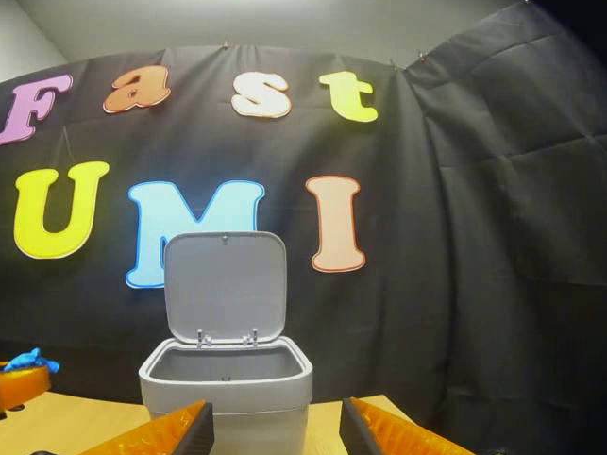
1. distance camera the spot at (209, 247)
The depth is 44.0 cm.
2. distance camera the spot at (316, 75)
The depth is 92.0 cm.
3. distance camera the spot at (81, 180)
The depth is 62.3 cm.
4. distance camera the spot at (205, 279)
The depth is 43.9 cm.
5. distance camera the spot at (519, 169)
The depth is 66.1 cm.
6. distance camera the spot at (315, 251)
The depth is 78.1 cm.
